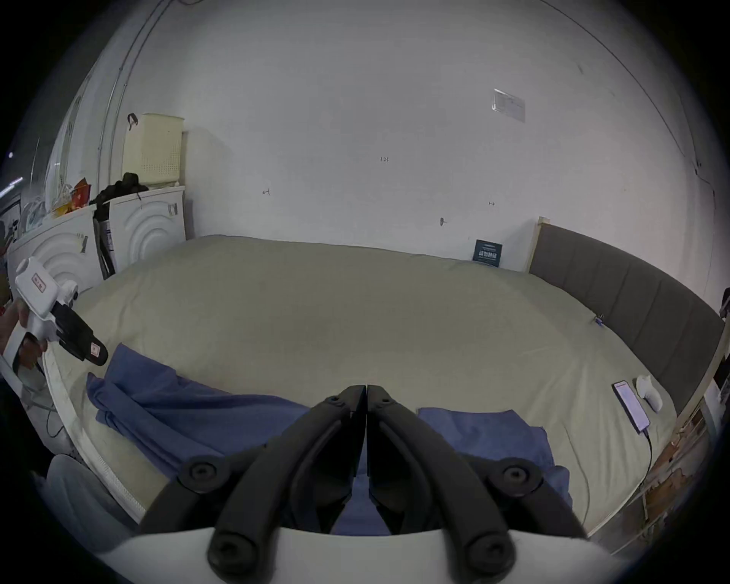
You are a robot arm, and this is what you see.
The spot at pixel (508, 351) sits 38 centimetres from the camera.
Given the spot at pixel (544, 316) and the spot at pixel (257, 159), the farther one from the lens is the spot at pixel (257, 159).
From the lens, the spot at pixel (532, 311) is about 54 centimetres away.
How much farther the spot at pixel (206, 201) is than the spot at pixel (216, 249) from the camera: 23 centimetres.
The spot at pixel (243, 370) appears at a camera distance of 29 centimetres.
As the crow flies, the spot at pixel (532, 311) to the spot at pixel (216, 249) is 129 centimetres.
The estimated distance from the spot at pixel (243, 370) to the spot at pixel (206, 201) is 135 centimetres.
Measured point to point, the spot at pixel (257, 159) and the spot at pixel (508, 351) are 140 centimetres apart.
